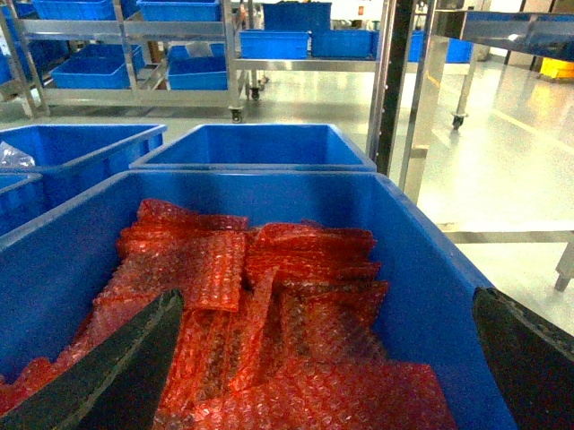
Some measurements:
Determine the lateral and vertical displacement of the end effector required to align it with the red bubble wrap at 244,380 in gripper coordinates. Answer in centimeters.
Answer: Left by 4.4 cm, down by 14.7 cm.
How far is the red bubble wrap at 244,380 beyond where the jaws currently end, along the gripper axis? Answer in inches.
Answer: Approximately 3.2 in.
